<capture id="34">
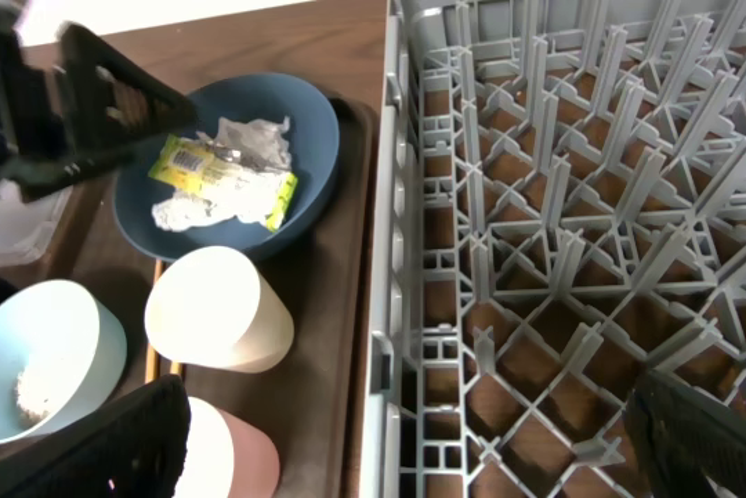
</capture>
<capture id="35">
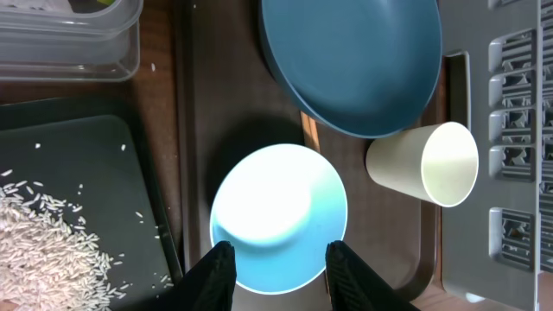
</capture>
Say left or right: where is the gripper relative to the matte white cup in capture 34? right
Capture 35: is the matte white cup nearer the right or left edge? right
